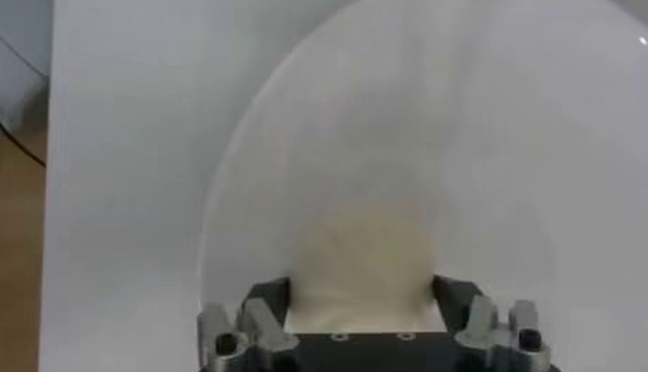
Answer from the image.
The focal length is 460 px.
* **the cream-white baozi at (361, 253) distance from lens:** 24 cm
* **pixel (48, 3) distance from lens:** 66 cm
* **pixel (188, 231) distance from lens:** 23 cm
* **pixel (602, 327) distance from lens:** 27 cm
* **pixel (330, 23) distance from lens:** 22 cm
* **pixel (192, 209) distance from lens:** 23 cm
* **pixel (378, 2) depth value:** 22 cm
